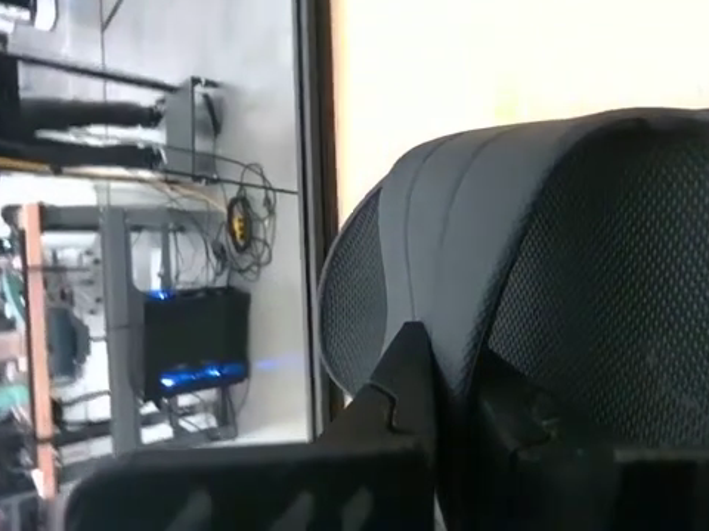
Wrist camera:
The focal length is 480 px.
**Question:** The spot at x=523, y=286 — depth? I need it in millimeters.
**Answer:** around 122 mm

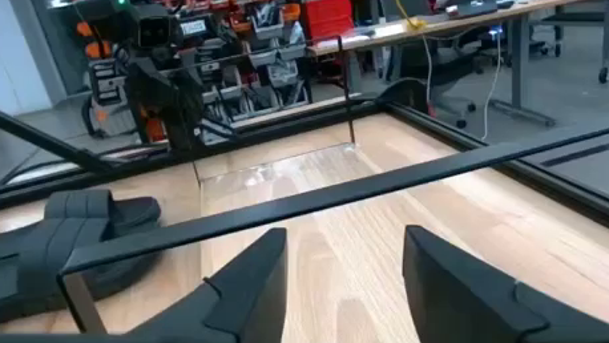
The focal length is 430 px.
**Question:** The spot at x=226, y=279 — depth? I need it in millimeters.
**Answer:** around 74 mm

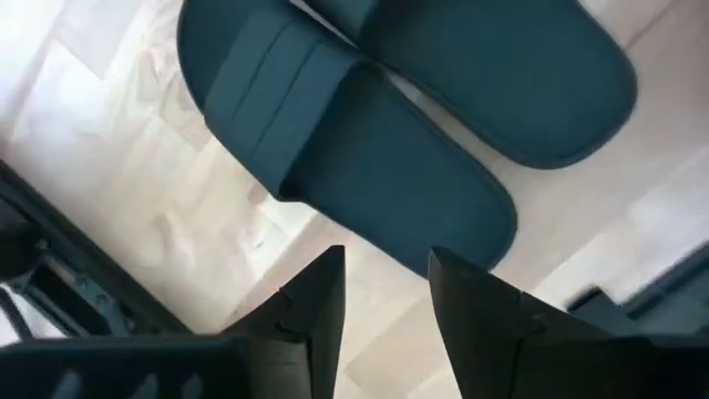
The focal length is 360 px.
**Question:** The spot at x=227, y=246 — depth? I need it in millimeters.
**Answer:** around 266 mm

